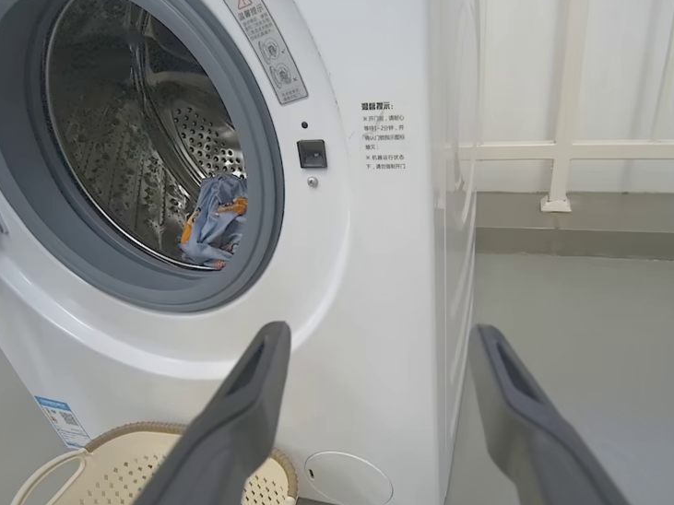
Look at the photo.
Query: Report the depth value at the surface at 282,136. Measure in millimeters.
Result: 351 millimeters
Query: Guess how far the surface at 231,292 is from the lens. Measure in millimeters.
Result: 449 millimeters
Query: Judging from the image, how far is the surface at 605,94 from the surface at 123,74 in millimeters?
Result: 982 millimeters
